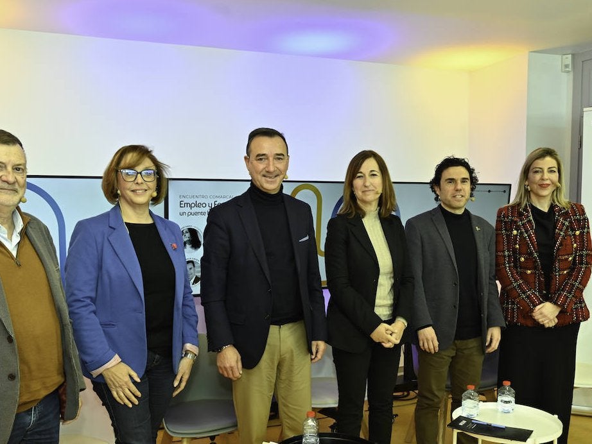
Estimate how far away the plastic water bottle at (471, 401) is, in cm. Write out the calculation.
Edge pixels: (471, 384), (469, 418)
True size ≈ 16.3 cm
Apparent size = √((471 − 469)² + (418 − 384)²) = 34 px
Focal length ≈ 480 px
Distance = focal length × true size / apparent size = 480 × 16.3 / 34 = 230.1 cm
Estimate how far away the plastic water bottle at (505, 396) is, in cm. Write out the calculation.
Edge pixels: (506, 380), (506, 413)
True size ≈ 16.0 cm
Apparent size = 413 − 380 = 33 px
Distance = focal length × true size / apparent size = 480 × 16.0 / 33 = 232.7 cm
